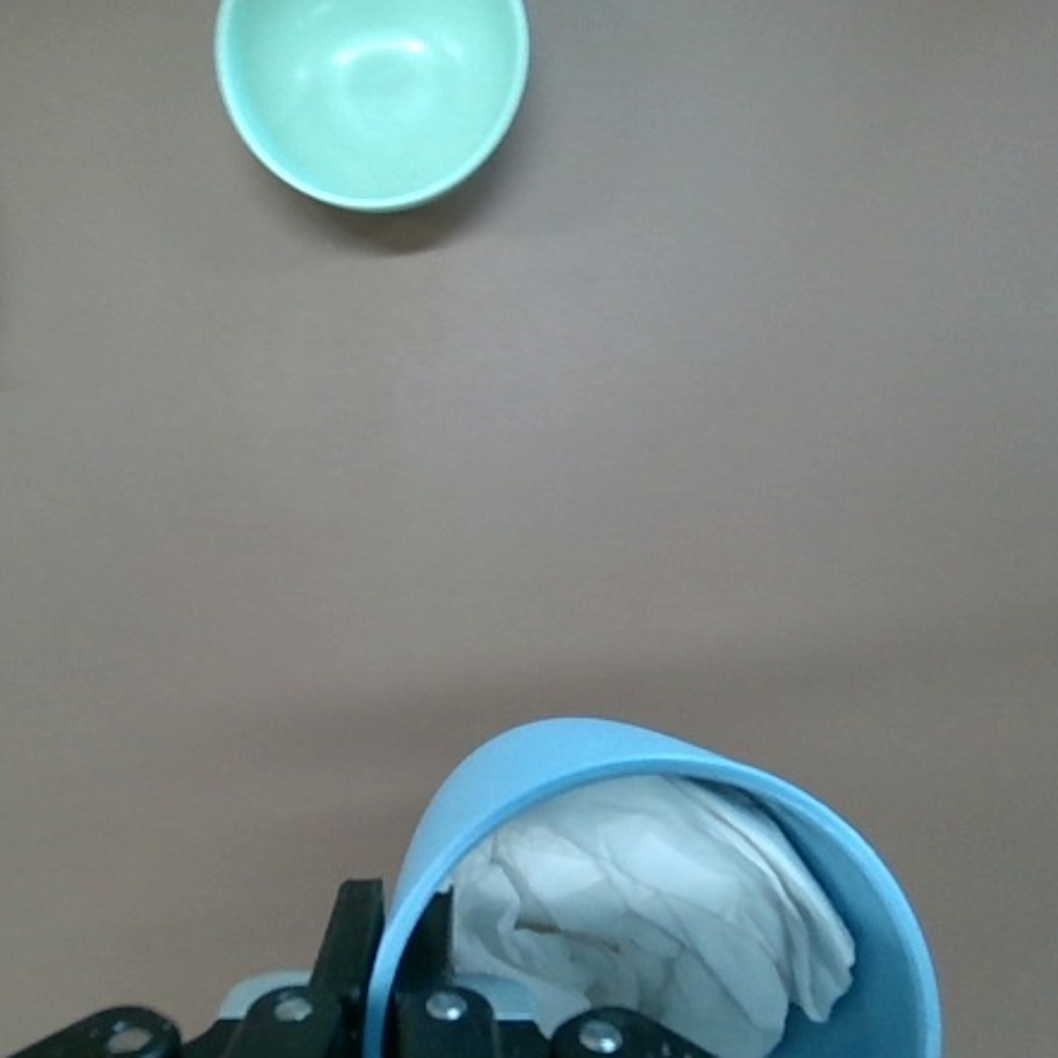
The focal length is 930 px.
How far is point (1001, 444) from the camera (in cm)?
46.1
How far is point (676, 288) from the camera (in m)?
0.458
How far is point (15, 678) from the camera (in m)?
0.491
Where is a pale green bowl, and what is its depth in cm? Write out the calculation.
Position in the image: (372, 101)
Opposite edges: (228, 105), (518, 105)
Size in the image = 518 - 228 = 290 px
Physical size: about 12.8 cm
Depth = focal length * physical size / size in the image = 930 * 12.8 / 290 = 41.0 cm
